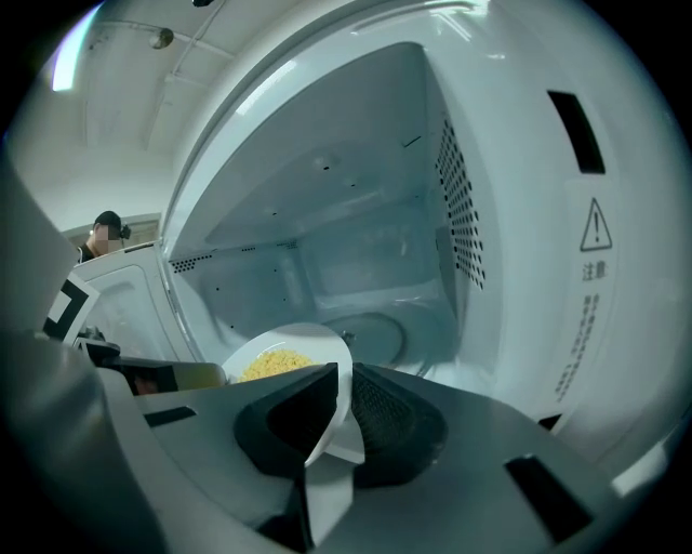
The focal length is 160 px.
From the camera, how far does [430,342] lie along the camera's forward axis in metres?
0.17

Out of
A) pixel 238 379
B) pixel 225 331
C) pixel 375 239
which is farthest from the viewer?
pixel 375 239

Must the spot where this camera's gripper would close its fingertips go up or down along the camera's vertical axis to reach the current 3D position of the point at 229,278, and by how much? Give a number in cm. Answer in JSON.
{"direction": "up", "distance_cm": 5.8}

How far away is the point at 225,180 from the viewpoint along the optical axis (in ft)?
0.21

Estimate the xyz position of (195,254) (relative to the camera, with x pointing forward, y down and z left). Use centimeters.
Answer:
(17.6, -3.7, 20.6)

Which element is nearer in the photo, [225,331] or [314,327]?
[314,327]

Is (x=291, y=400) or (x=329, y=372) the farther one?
(x=329, y=372)

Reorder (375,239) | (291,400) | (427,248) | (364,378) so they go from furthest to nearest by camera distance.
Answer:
(375,239) → (427,248) → (364,378) → (291,400)

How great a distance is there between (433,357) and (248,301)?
29.6cm

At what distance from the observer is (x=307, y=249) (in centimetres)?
37.3

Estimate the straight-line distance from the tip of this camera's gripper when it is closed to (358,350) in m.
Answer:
0.10

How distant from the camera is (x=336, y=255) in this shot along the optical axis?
34.8 cm

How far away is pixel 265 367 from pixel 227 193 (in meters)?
0.15

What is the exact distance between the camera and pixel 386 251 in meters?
0.30

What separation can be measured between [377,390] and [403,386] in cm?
1.4

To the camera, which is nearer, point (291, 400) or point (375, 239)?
point (291, 400)

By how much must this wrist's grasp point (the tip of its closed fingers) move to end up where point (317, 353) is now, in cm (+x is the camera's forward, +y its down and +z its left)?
(3.1, 1.0, 1.8)

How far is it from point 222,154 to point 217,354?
0.25m

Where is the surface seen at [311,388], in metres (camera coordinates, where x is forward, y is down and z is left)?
(0.077, 0.057, 0.018)

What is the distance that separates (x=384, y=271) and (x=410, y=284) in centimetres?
5.6

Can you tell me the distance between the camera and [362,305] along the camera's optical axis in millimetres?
341

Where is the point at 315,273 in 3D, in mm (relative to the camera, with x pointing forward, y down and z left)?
(384, -20, 73)

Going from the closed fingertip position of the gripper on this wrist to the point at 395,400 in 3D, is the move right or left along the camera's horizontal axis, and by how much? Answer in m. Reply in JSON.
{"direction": "right", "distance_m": 0.030}

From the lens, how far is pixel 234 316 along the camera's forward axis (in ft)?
0.79

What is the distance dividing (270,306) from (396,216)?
29.4 cm

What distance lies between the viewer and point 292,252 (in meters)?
0.36

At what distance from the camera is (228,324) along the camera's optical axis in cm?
22.9
